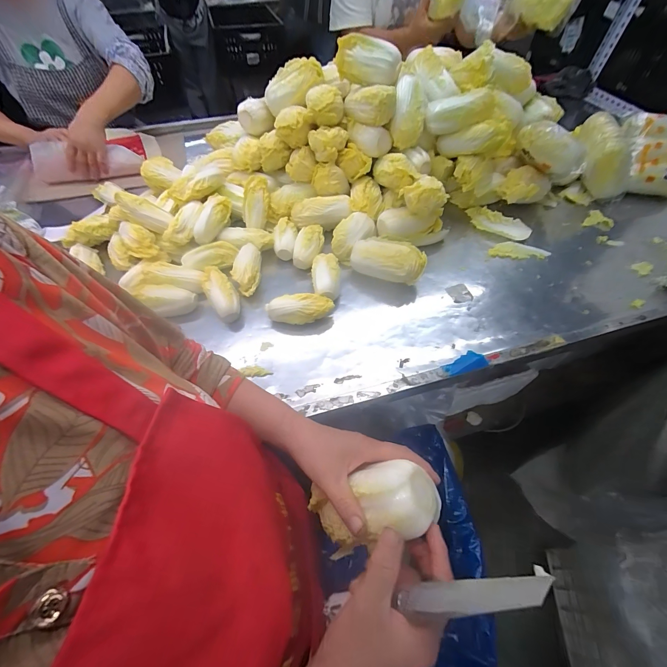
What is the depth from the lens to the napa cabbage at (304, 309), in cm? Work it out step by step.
Opposite edges: (265, 308), (333, 308)
Real span parallel to the image plane: about 12.6 cm
Span in pixels = 333 - 265 = 68 px
Focal length: about 320 px
Depth = focal length * real span / span in pixels = 320 * 12.6 / 68 = 59.3 cm
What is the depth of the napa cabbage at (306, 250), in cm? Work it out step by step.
Opposite edges: (314, 224), (301, 269)
Real span parallel to the image plane: about 9.8 cm
Span in pixels = sqrt((314 - 301)^2 + (269 - 224)^2) = 47 px
Depth = focal length * real span / span in pixels = 320 * 9.8 / 47 = 66.7 cm
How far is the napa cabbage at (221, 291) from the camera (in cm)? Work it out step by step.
Opposite edges: (207, 267), (237, 319)
Real span parallel to the image plane: about 11.3 cm
Span in pixels = sqrt((237 - 207)^2 + (319 - 267)^2) = 60 px
Depth = focal length * real span / span in pixels = 320 * 11.3 / 60 = 60.3 cm
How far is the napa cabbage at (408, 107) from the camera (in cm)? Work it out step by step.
Opposite edges: (414, 76), (402, 150)
Real span parallel to the image plane: about 15.8 cm
Span in pixels = sqrt((414 - 402)^2 + (150 - 76)^2) = 75 px
Depth = focal length * real span / span in pixels = 320 * 15.8 / 75 = 67.4 cm
